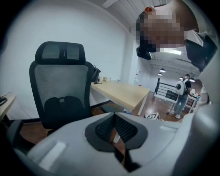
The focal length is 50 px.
What is the distance between the camera and the surface at (81, 62)?
29.7 centimetres.
Depth estimate for the surface at (134, 64), please.
155.8 centimetres.
Range to the surface at (89, 72)?
36.6 centimetres.
depth of the surface at (101, 79)
107.2 centimetres.
How far away from the viewer does the surface at (118, 99) sit?
39.7 centimetres.
